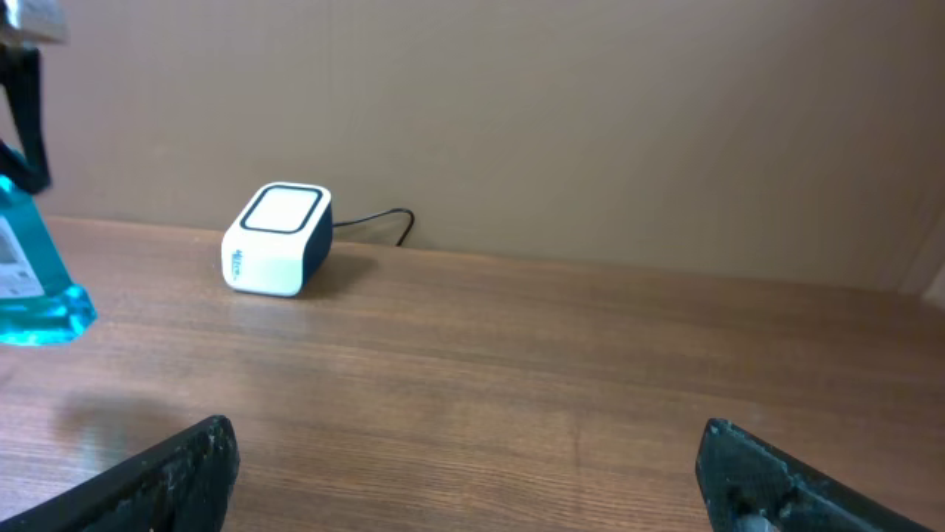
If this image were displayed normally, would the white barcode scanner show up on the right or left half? Left.
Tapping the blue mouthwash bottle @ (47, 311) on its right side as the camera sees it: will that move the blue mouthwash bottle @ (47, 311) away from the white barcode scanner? Yes.
